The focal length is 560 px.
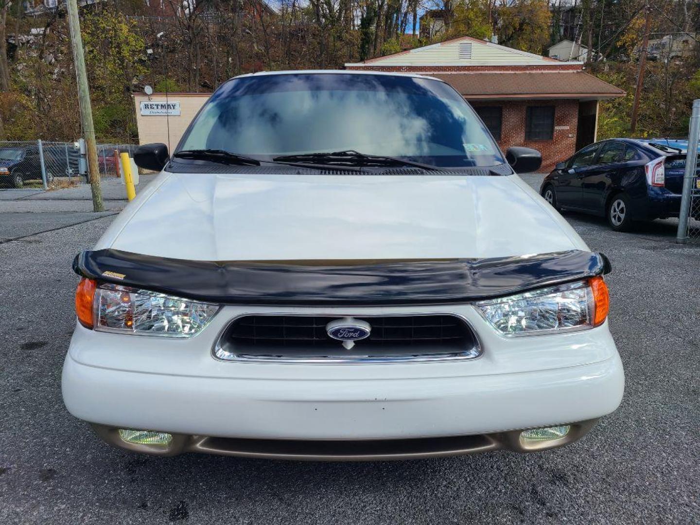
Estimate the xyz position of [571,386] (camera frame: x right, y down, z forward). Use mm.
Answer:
(737, 412, 1850)

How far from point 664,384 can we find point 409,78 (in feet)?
7.99

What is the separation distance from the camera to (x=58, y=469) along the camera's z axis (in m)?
2.43

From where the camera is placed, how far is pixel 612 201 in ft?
29.9

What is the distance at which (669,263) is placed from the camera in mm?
6668

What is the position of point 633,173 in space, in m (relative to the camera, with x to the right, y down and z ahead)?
(4.34, -1.36, 8.54)

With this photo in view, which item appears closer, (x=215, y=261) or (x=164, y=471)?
(x=215, y=261)

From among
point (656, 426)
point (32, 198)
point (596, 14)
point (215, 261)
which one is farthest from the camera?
point (596, 14)

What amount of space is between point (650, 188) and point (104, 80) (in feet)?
120

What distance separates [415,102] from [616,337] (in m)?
2.35

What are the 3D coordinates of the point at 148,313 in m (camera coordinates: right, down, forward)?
(-0.68, 0.17, 1.88)

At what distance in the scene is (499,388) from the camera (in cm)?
180

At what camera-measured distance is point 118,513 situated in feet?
6.98

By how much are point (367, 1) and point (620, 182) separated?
35.4m

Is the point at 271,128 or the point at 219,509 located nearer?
the point at 219,509

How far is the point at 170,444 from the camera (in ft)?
6.20

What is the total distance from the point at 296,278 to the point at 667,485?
1.81 metres

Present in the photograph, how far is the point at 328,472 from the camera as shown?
240 cm

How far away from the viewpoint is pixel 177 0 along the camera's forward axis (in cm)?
3894

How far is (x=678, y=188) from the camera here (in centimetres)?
820

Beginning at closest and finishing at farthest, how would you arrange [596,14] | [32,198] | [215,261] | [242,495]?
1. [215,261]
2. [242,495]
3. [32,198]
4. [596,14]

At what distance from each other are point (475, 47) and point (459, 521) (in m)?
27.2

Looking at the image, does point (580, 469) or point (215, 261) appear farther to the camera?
point (580, 469)
